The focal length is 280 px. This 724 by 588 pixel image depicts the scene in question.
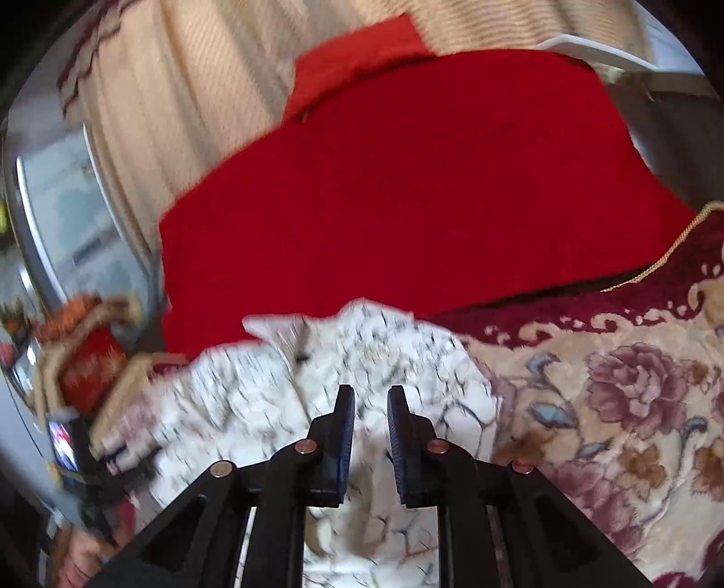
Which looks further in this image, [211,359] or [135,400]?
[135,400]

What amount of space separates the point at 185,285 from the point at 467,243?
68.0cm

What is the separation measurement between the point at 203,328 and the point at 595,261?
73.9 cm

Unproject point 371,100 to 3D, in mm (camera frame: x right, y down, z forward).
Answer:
(9, -382, 381)

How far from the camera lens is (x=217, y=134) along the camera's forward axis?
660 mm

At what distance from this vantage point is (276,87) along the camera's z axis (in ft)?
1.859

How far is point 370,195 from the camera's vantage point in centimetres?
40.4

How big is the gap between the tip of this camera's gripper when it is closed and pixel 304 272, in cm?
35.4

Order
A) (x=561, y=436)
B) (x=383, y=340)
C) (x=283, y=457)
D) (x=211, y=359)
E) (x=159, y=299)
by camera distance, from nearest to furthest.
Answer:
(x=283, y=457), (x=561, y=436), (x=383, y=340), (x=211, y=359), (x=159, y=299)

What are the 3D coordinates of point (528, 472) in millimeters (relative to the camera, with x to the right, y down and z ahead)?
(48, 46, 62)

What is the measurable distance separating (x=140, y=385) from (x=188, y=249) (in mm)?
420

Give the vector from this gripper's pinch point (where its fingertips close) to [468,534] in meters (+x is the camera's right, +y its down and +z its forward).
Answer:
(0.022, 0.012, -0.085)

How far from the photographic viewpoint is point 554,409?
0.175m

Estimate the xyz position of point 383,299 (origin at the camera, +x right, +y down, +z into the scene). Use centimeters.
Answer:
(2.3, -2.4, 39.1)

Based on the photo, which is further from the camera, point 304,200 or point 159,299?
point 159,299

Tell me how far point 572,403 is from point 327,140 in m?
0.525

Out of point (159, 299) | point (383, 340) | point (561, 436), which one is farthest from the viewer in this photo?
point (159, 299)

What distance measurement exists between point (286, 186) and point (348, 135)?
0.494 feet

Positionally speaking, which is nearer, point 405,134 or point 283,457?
point 283,457

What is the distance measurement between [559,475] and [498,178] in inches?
14.02

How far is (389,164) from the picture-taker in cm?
38.8

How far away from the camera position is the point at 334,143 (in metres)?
0.423

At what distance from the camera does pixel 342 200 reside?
1.392ft

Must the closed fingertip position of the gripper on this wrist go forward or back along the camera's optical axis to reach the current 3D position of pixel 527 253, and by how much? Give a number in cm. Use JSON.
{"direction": "forward", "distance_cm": 17.6}

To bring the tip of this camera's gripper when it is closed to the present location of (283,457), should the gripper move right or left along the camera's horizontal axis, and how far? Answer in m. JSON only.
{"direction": "left", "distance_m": 0.026}

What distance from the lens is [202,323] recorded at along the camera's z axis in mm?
564

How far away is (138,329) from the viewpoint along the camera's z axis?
2.373 feet
